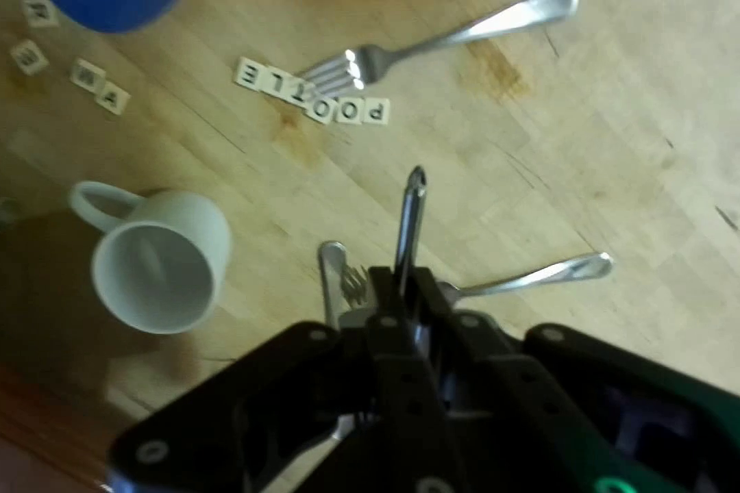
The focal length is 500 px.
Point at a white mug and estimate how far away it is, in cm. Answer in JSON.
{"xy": [160, 257], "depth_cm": 39.2}
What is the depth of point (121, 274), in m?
0.352
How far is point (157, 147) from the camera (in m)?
0.392
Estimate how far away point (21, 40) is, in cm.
36.0
